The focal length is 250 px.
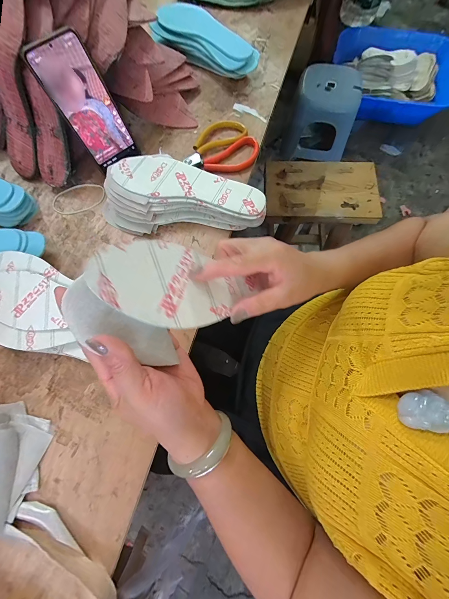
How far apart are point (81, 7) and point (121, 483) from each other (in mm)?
631

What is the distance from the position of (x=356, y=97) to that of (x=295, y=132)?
11.33 inches

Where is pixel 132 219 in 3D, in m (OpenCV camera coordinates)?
(-0.142, -0.124, 0.387)

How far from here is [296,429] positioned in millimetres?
289

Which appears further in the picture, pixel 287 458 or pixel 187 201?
pixel 187 201

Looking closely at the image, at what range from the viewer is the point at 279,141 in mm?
1283

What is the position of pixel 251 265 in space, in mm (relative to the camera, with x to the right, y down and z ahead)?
(25, -32, 231)

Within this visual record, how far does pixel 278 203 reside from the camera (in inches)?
28.40

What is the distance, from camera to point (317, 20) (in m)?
1.17

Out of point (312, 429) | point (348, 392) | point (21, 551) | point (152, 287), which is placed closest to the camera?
point (152, 287)

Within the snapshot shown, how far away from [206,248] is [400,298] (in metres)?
0.26

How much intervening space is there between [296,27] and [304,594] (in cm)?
91.4

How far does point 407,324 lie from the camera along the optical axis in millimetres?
202

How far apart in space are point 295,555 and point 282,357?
0.20 m

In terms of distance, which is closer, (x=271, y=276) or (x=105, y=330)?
(x=105, y=330)

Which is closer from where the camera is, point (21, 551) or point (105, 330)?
point (105, 330)

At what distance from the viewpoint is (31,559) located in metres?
0.28

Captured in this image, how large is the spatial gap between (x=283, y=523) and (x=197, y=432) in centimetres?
14.8

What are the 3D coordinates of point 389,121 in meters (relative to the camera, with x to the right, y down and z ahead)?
(0.838, -0.903, 1.266)

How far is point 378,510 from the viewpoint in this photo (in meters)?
0.17

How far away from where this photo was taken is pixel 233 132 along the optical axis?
45.3 cm

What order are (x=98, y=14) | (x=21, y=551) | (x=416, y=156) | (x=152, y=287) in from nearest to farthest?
1. (x=152, y=287)
2. (x=21, y=551)
3. (x=98, y=14)
4. (x=416, y=156)

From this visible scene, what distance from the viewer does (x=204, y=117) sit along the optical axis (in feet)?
1.53
